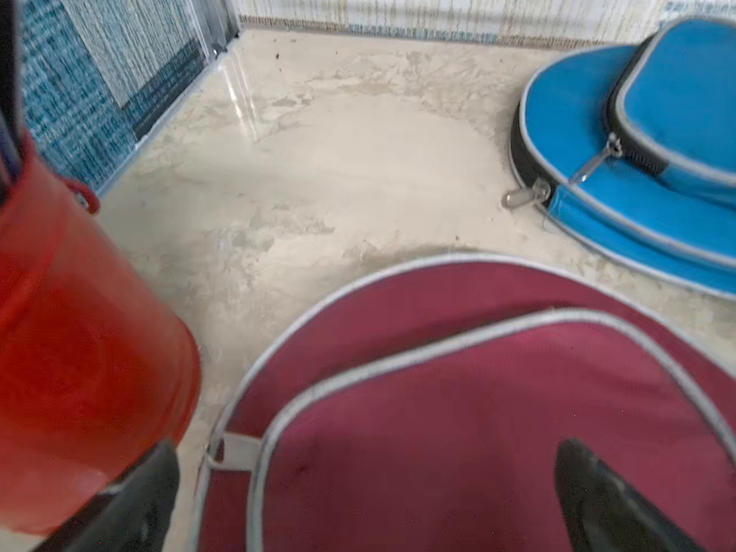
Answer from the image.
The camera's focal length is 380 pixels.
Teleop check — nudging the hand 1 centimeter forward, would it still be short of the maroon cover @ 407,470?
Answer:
Yep.
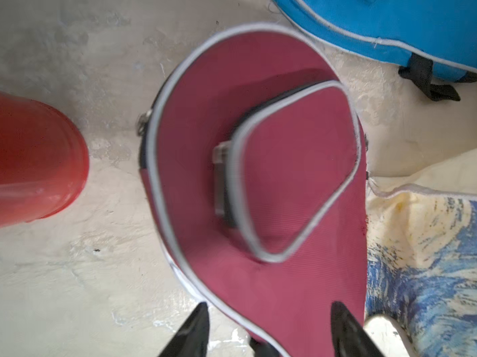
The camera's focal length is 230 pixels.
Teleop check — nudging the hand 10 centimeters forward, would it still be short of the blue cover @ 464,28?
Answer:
Yep.
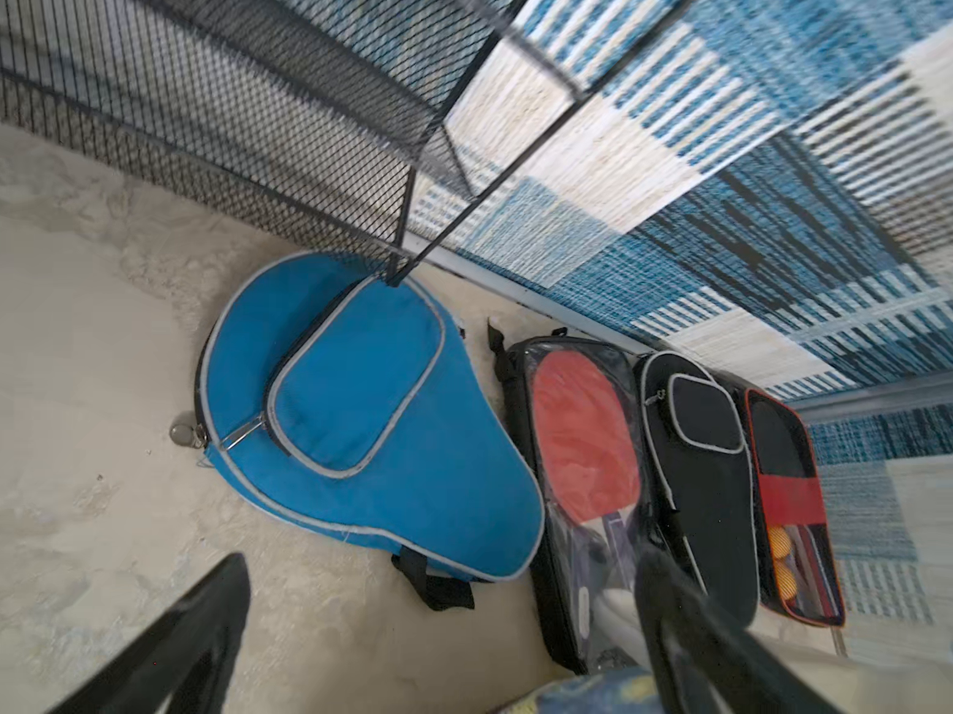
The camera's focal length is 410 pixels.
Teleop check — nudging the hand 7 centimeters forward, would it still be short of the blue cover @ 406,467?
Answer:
Yep.
